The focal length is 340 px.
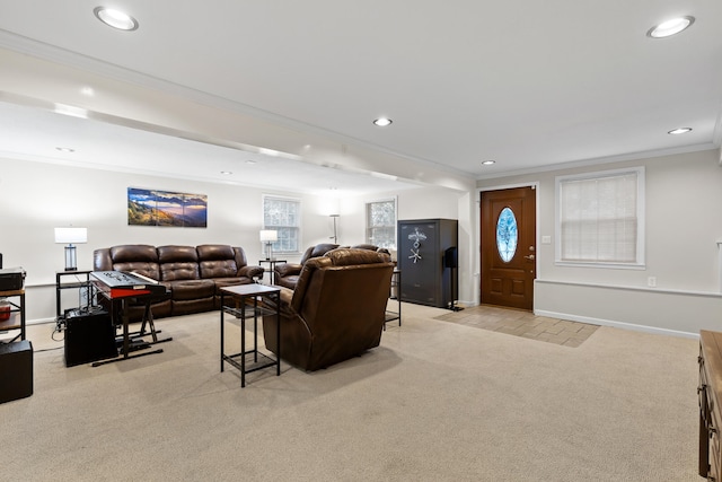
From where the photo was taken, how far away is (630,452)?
1.92m

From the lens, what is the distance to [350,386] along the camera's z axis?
2.73 m

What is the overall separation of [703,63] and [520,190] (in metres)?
3.48

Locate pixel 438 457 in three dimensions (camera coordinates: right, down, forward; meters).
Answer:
(0.42, 1.19, 1.87)

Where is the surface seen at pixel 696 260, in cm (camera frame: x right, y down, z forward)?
(407, 23, 412)

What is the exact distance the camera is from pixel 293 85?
2.55 meters

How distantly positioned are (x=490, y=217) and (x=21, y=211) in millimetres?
7100

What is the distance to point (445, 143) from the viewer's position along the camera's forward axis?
163 inches

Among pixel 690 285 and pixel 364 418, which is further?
pixel 690 285

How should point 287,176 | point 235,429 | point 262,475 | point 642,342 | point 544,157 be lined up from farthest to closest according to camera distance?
point 287,176 > point 544,157 > point 642,342 > point 235,429 > point 262,475

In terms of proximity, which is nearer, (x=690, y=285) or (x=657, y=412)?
(x=657, y=412)

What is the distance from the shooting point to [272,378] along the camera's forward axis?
2881mm

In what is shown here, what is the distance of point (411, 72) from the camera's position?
2.37m

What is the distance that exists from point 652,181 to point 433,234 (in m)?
3.00

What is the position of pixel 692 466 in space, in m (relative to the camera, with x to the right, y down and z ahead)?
(1.75, 1.19, 1.80)

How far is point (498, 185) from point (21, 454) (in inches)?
244

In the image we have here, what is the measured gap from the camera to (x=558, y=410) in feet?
7.79

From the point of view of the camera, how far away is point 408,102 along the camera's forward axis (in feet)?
9.46

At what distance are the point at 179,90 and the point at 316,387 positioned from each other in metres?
2.53

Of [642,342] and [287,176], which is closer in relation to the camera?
[642,342]

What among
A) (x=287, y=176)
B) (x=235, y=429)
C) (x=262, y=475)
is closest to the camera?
(x=262, y=475)

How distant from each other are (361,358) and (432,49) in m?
2.70

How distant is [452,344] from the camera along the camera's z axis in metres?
3.81
